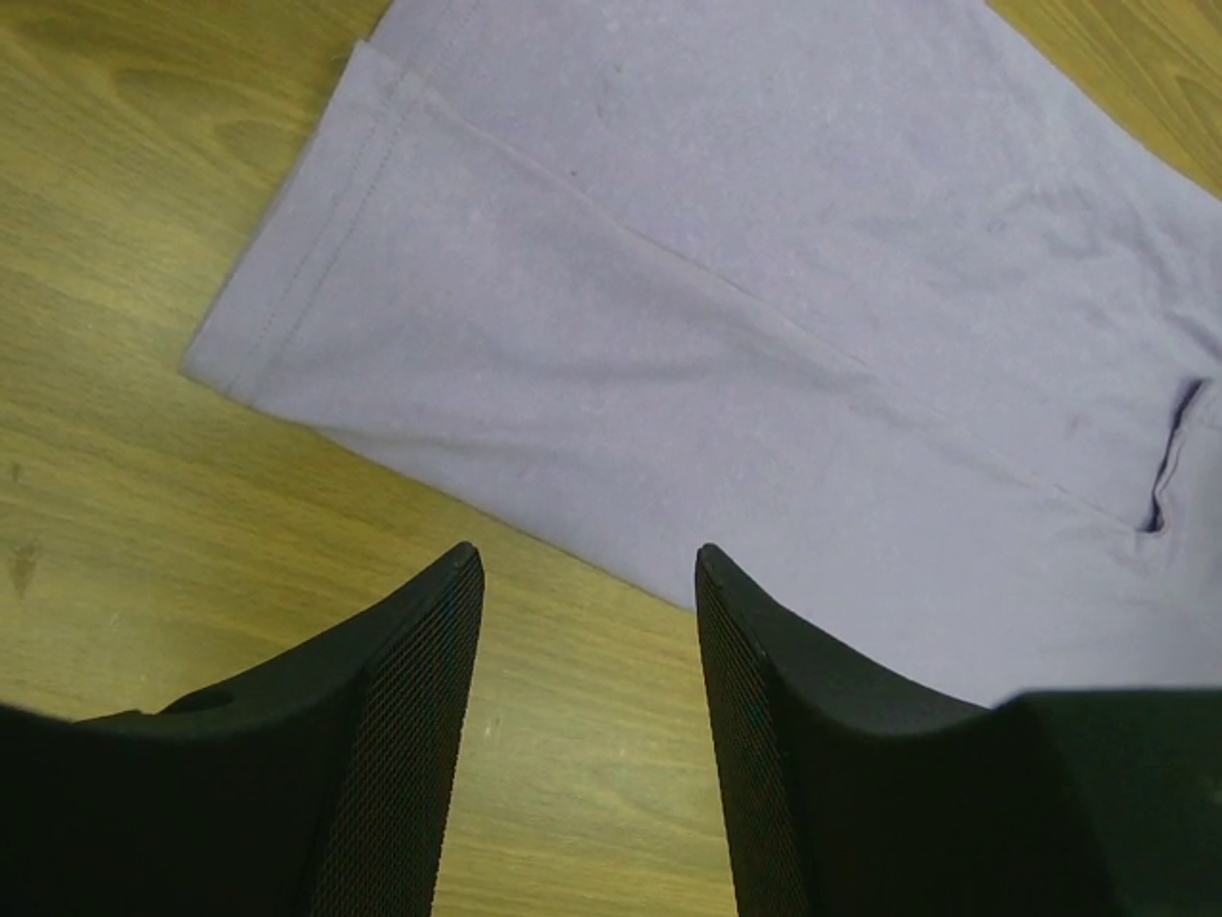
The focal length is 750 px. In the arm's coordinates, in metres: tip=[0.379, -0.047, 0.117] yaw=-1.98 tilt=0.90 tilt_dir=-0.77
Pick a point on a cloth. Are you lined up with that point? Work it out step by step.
Cloth: pixel (812, 287)
Spot straight below the gripper: (470, 510)
Offset right in the picture ≈ 0.131 m
Offset up in the picture ≈ 0.080 m
Picture right, in the arm's axes = (cos(yaw), sin(yaw)) = (cos(-1.98), sin(-1.98)) = (-0.398, -0.917)
Picture up, in the arm's axes = (-sin(yaw), cos(yaw)) = (0.917, -0.398)
Move = offset right * picture right + offset up * picture up = 0.131 * (-0.398, -0.917) + 0.080 * (0.917, -0.398) = (0.021, -0.152) m
New position = tip + move = (0.379, -0.047) + (0.021, -0.152) = (0.400, -0.199) m
Distance to move = sqrt(0.021^2 + (-0.152)^2) = 0.153 m
Lined up (within 0.02 m)? 0.153 >= 0.02, so no
